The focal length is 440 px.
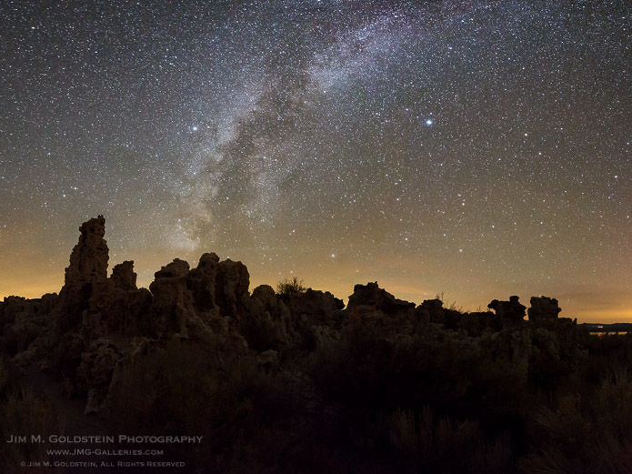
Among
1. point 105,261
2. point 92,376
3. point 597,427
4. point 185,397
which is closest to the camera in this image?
point 597,427

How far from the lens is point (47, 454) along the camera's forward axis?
5246 mm

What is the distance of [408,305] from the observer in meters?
14.2

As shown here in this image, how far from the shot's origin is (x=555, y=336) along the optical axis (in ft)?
37.5

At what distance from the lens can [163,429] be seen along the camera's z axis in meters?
5.91

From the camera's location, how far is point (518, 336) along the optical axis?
10.8 meters

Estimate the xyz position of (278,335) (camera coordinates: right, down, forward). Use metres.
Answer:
(-1.21, 3.22, 14.39)

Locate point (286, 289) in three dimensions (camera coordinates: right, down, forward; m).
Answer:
(-1.70, 3.12, 25.85)

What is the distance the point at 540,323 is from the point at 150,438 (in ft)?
38.8

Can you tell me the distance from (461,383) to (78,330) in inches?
417

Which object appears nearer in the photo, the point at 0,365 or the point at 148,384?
the point at 148,384

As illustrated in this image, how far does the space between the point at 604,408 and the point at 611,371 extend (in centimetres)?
511

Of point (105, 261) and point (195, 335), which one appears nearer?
point (195, 335)

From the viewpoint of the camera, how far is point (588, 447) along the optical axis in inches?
189

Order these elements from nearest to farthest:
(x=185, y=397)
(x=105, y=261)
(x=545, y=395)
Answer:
1. (x=185, y=397)
2. (x=545, y=395)
3. (x=105, y=261)

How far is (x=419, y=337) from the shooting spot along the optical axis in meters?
9.19

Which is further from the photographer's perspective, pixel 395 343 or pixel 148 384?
pixel 395 343

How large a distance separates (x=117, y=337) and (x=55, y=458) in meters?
6.45

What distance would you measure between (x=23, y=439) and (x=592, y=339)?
49.4 ft

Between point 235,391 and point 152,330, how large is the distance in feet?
17.1

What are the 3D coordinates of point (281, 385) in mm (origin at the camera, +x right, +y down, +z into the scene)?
(-613, 2654, 7860)

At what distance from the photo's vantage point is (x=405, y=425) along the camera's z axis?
6.27 m

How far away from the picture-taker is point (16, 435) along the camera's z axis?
564 centimetres
